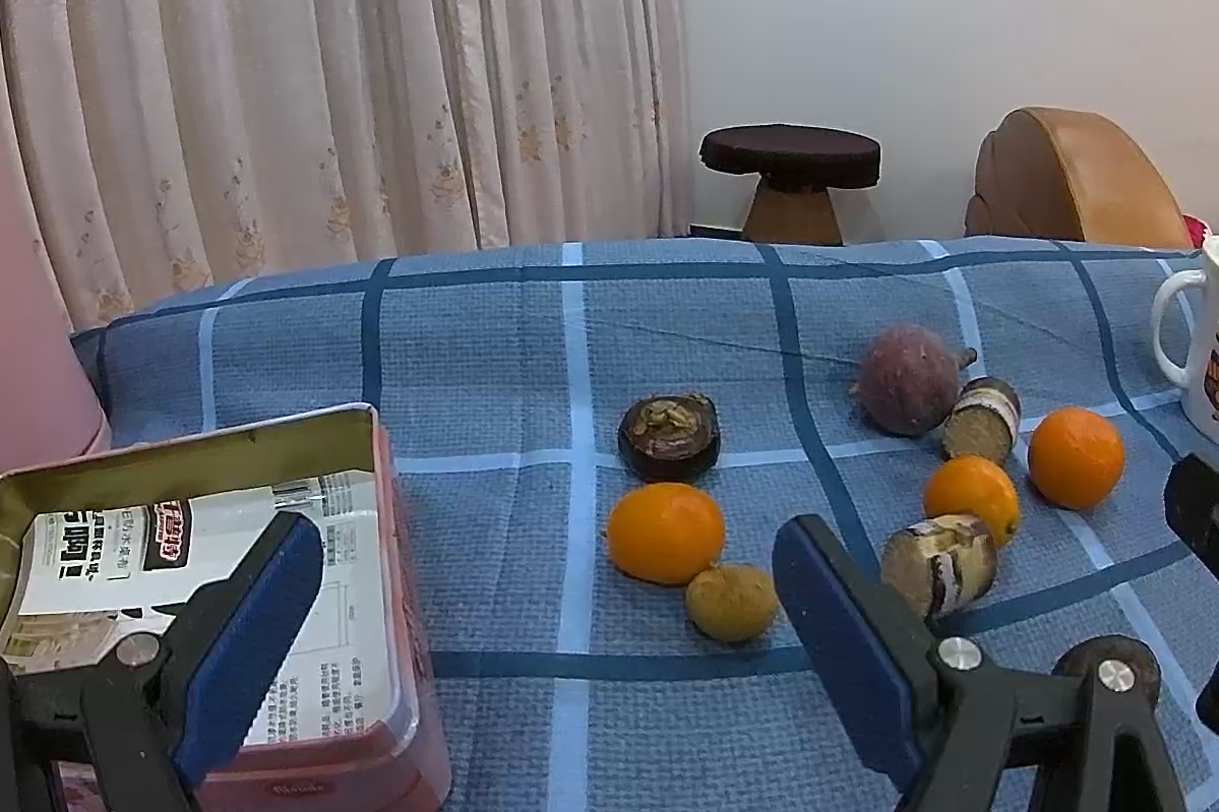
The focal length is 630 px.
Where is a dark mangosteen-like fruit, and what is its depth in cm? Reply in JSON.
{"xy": [668, 437], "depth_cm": 24.6}
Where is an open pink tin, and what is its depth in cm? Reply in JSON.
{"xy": [295, 788], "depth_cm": 11.3}
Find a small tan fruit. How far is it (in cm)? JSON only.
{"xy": [729, 602], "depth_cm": 17.3}
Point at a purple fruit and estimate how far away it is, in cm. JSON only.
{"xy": [907, 381], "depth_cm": 23.4}
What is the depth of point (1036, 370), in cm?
26.0
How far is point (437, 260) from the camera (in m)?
0.336
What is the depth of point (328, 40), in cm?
106.7
